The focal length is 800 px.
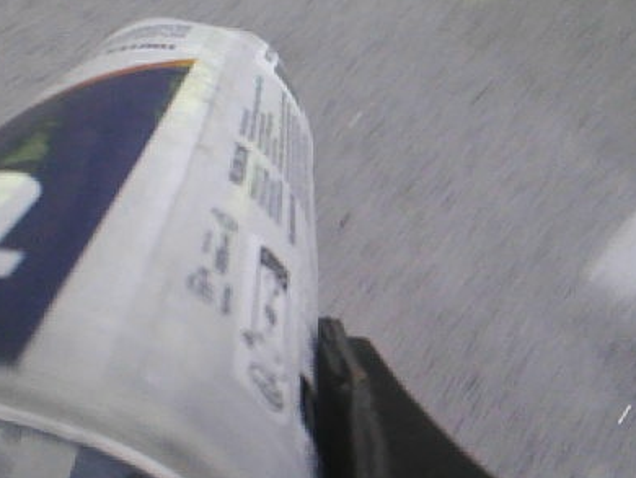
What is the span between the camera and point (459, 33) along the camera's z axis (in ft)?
1.536

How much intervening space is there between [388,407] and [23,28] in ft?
1.093

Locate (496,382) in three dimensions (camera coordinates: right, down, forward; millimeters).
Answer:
(81, 65, 369)

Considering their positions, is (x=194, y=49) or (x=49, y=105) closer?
(x=49, y=105)

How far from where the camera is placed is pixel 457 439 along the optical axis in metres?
0.351

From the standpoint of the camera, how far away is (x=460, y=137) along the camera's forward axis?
43.1 centimetres

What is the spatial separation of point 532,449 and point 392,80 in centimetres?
20.0

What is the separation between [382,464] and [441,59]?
0.396m

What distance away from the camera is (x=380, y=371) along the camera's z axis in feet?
0.358

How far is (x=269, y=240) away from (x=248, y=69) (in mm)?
56

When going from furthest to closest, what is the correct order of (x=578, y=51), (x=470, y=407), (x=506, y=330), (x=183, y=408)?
(x=578, y=51), (x=506, y=330), (x=470, y=407), (x=183, y=408)

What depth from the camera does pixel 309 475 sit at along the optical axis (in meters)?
0.095

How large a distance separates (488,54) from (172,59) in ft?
1.153

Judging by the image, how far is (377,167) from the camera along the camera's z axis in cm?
40.3

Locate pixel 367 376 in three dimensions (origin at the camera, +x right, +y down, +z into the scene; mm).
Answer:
(7, 18, 106)

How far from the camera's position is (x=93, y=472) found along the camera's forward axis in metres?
0.144

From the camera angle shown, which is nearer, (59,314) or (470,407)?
(59,314)

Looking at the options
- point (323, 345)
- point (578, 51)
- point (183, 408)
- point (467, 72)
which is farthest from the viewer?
point (578, 51)

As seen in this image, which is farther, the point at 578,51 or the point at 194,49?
the point at 578,51

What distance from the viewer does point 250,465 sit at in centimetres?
8.4

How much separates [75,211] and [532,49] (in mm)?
431

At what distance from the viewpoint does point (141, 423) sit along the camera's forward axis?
77mm

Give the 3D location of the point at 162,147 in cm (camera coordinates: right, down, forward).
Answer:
(-2.3, -1.4, 11.7)
